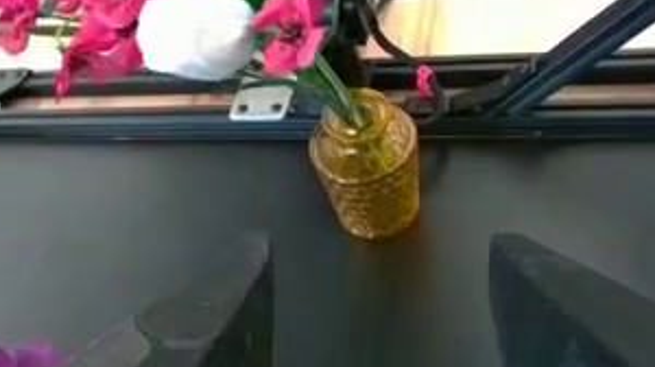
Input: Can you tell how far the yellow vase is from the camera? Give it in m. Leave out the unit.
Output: 0.462
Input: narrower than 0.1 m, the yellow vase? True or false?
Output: True
